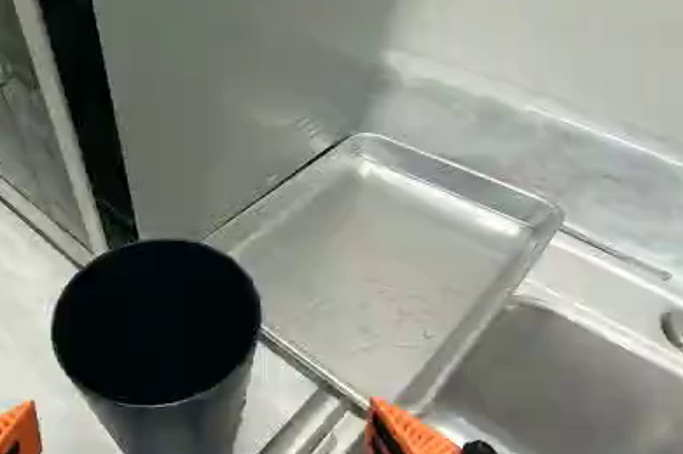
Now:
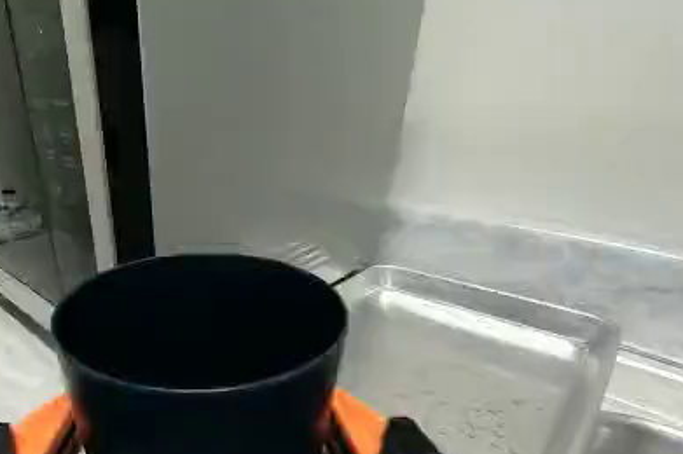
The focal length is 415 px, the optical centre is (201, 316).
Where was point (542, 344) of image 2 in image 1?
[492, 222]
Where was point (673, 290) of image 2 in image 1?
[625, 180]
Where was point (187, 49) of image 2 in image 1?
out of view
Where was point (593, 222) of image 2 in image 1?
[576, 100]
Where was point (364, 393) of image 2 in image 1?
[319, 281]
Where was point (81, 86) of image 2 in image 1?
[35, 33]
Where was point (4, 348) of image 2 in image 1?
[0, 238]
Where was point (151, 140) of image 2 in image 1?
[113, 78]
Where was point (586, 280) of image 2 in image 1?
[551, 162]
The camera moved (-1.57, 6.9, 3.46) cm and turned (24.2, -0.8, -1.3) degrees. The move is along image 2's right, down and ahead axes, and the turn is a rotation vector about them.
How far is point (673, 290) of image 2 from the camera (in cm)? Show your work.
Match in image 1: (625, 180)
Lens distortion: too large to triangulate
Estimated depth ≈ 35.7 cm
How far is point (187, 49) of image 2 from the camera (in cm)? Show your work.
Match in image 1: out of view, so can't triangulate
Estimated depth ≈ 22.3 cm
